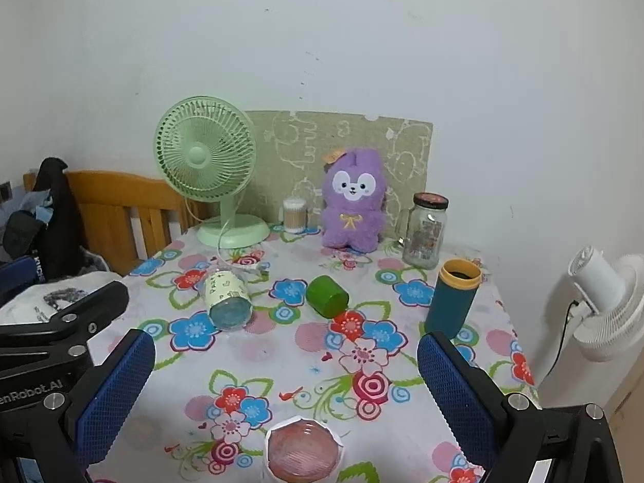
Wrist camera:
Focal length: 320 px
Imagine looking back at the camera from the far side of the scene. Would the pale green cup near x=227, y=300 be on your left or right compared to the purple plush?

Right

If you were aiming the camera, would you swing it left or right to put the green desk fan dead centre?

Left

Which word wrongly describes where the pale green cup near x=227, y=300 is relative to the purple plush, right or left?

Right

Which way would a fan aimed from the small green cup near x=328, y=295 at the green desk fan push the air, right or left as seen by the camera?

Left

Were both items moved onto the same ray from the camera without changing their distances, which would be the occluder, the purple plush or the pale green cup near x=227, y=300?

The pale green cup

